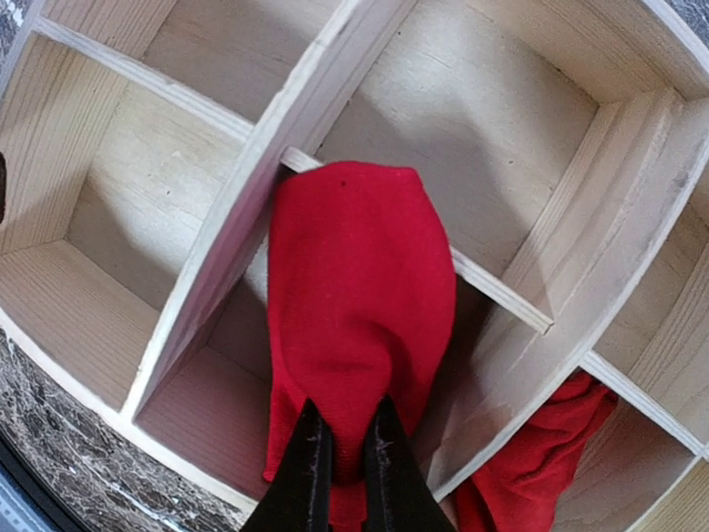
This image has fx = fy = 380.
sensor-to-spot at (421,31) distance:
0.103 m
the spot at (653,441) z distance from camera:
0.090 m
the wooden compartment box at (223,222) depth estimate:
0.067 m
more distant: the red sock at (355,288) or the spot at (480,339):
The spot at (480,339)
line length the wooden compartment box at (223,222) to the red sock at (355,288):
0.027 m
